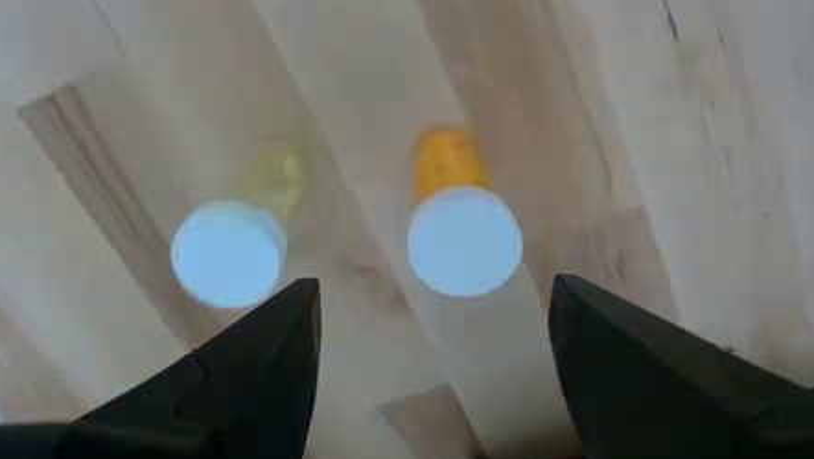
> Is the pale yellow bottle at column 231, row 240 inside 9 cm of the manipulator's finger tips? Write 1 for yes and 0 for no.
1
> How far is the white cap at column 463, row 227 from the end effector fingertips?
Around 3.1 cm to the white cap at column 463, row 227.
